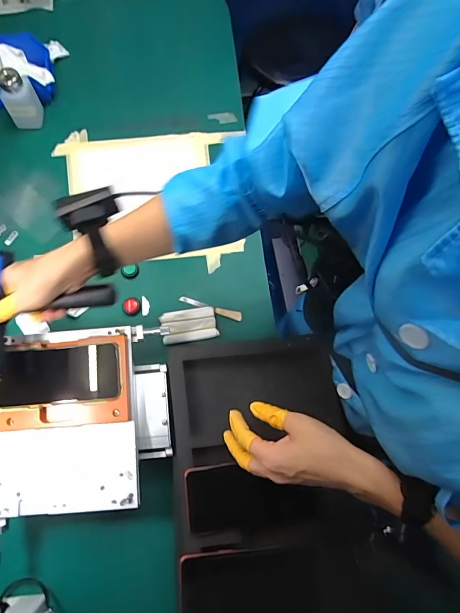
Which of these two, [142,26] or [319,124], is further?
[142,26]

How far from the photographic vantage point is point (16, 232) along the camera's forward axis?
0.632 m

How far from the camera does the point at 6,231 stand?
24.92 inches

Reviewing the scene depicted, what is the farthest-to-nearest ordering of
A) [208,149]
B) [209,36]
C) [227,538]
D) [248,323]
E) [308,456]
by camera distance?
[209,36] → [208,149] → [248,323] → [227,538] → [308,456]

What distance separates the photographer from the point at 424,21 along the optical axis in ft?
0.739

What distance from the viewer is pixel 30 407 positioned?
434mm

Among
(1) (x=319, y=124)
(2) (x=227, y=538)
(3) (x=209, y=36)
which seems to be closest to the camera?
(1) (x=319, y=124)

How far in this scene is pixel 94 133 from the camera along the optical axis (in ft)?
2.305

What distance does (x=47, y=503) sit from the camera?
428 millimetres

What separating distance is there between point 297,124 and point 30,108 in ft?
2.064

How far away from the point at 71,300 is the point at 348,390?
35.1 centimetres

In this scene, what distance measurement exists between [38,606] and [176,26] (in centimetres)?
109.2

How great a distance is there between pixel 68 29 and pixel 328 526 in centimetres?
102.4

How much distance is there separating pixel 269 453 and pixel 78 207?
322 millimetres

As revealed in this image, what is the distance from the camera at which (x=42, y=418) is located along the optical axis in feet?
1.437

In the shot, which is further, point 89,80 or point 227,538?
point 89,80

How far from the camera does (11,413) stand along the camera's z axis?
432mm

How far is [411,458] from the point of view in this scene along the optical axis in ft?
0.933

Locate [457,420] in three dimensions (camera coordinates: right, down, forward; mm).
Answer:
(135, 71, 236)

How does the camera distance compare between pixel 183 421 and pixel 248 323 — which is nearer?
pixel 183 421

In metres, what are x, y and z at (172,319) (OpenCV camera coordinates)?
(-0.106, 0.025, 0.614)

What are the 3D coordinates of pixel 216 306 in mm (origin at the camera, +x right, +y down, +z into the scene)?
(-32, 3, 640)

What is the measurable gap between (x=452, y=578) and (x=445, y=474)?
15.1cm
